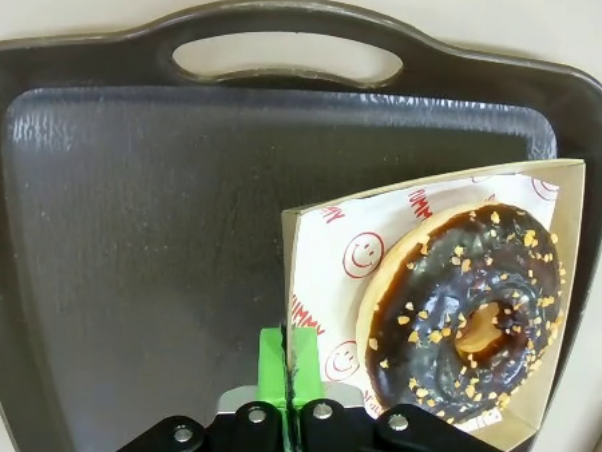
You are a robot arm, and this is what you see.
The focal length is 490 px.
[request] Which is at a greater distance from the camera, the paper-lined cardboard box located at column 332, row 261 or the spot at pixel column 305, row 183?
[reply] The spot at pixel column 305, row 183.
[request] Tell me how far into the scene the brown tray located at column 137, row 238 sits, measured from the camera.
[reply] 0.208 meters.
[request] Can you measure the brown tray located at column 137, row 238 to the chocolate-glazed donut located at column 470, row 309?
[reply] 0.143 meters.
